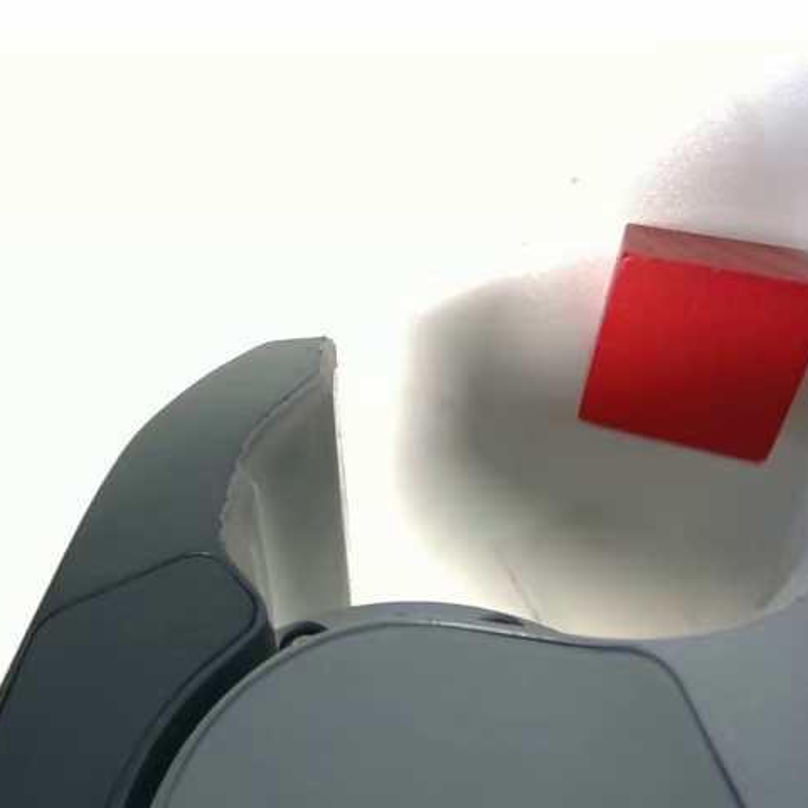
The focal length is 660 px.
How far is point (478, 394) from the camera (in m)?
0.20
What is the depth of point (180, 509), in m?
0.08
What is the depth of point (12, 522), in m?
0.33
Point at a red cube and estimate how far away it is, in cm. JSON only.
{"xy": [712, 327], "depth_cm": 13.6}
